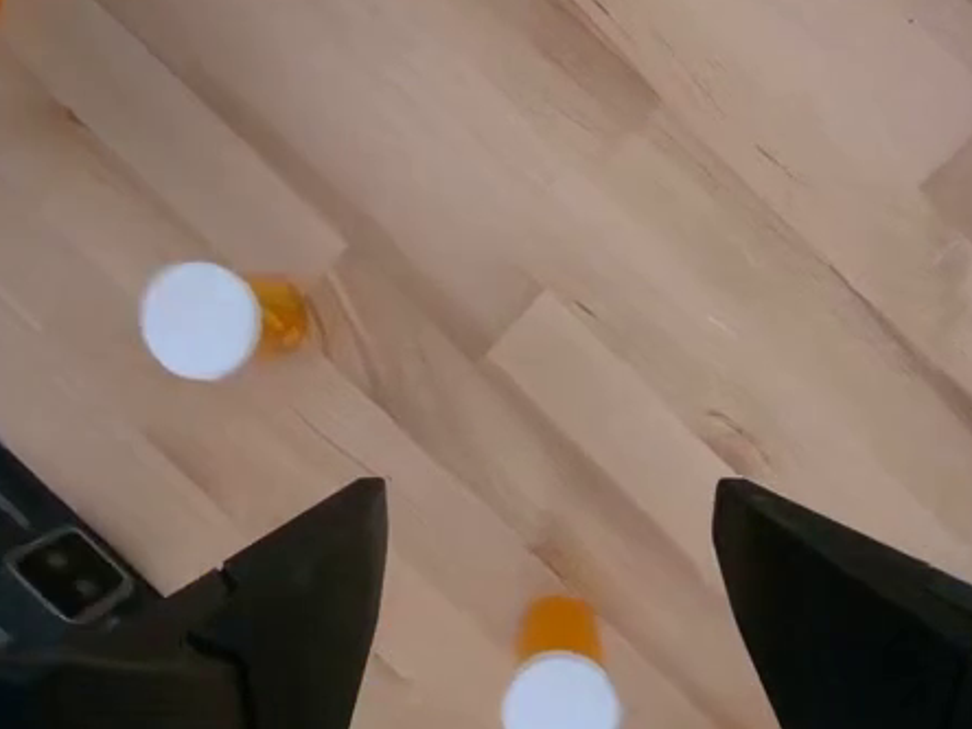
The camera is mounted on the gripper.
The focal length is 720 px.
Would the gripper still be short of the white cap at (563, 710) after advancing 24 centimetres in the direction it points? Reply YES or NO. NO
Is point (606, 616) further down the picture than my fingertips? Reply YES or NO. YES
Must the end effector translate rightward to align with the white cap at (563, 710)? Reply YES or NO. YES
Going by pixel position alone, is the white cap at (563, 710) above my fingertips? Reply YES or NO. NO
